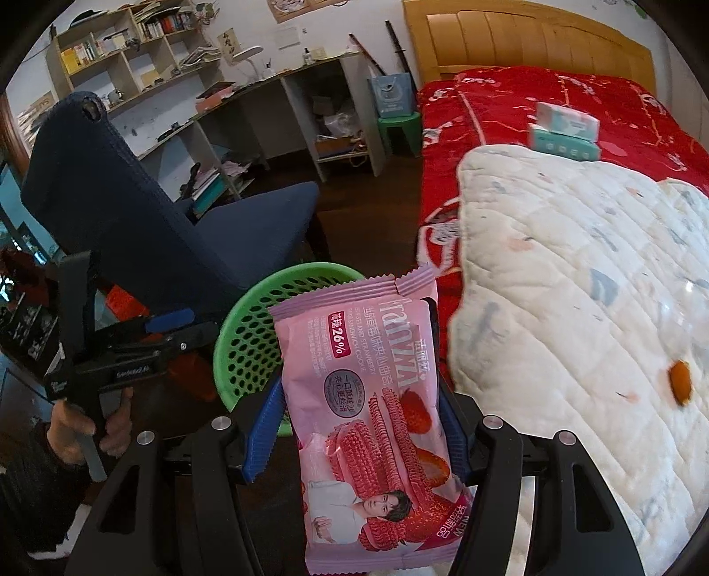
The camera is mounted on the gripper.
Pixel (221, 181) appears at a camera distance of 167cm.
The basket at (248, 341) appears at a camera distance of 45cm.
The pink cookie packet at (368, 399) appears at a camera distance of 9cm.
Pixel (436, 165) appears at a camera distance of 56cm.
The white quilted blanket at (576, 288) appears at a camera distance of 18cm.
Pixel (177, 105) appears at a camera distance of 128cm.
